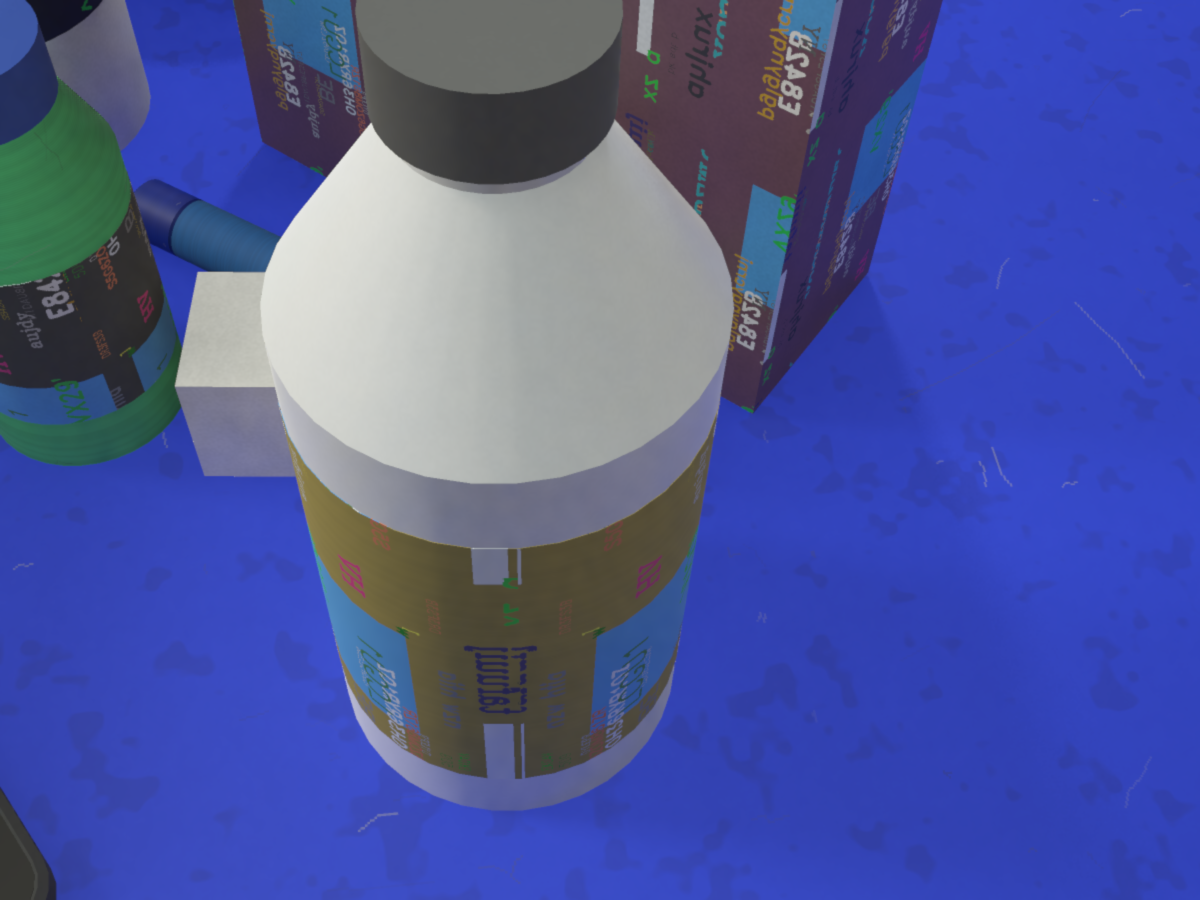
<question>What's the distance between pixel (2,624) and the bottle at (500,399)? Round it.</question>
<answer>6 in</answer>
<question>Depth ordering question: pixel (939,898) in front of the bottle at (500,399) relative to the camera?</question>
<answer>Nope</answer>
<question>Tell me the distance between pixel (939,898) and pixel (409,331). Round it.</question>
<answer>6 in</answer>
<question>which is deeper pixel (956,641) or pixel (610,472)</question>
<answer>Pixel (956,641)</answer>
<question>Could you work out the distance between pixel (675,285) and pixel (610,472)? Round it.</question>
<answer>1 in</answer>
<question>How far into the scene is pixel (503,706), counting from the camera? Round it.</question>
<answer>9 in</answer>
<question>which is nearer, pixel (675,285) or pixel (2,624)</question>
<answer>Pixel (675,285)</answer>
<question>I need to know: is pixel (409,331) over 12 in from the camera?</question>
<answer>Nope</answer>
